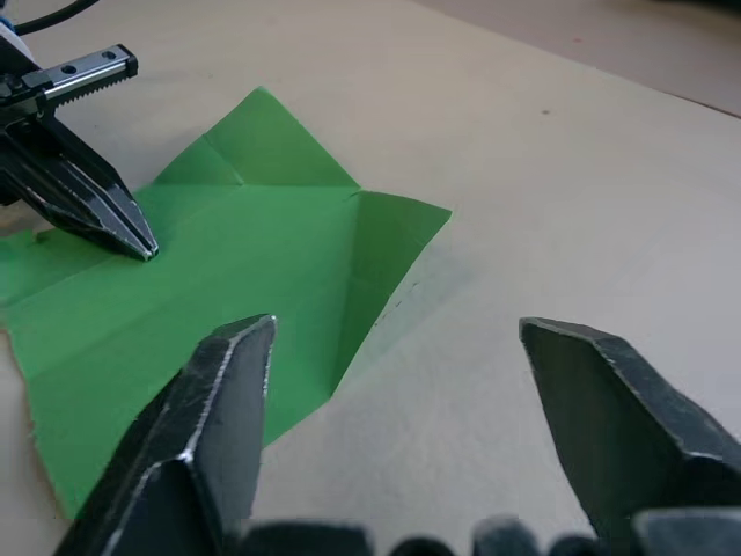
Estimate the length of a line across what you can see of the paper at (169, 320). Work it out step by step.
Actual size ~ 15.0 cm
Edge pixels: (30, 401), (386, 195)
Size in pixels = sqrt((386 - 30)**2 + (401 - 195)**2) = 411 px
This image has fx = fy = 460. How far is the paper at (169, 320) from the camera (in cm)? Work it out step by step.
Distance = focal length * actual size / size in pixels = 460 * 15.0 / 411 = 16.8 cm
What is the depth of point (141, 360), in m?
0.156
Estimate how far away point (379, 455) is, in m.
0.128
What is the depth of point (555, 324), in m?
0.094
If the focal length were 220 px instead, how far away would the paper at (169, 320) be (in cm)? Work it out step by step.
Distance = focal length * actual size / size in pixels = 220 * 15.0 / 411 = 8.0 cm
